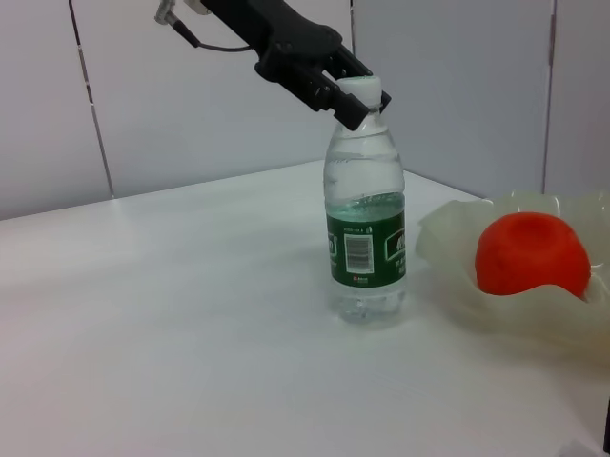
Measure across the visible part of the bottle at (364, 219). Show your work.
Actual span ~ 18.9 cm
Edge pixels: (363, 77), (366, 323)
Span in pixels = sqrt((366 - 363)**2 + (323 - 77)**2) = 246 px
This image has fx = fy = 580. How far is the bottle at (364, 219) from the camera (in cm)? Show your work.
Distance from the camera = focal length * actual span / span in pixels = 580 * 18.9 / 246 = 44.6 cm
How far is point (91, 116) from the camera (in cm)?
80.3
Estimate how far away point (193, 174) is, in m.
0.880
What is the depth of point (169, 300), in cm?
51.8
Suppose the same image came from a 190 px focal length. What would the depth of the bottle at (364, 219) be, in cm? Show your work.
Distance from the camera = focal length * actual span / span in pixels = 190 * 18.9 / 246 = 14.6 cm
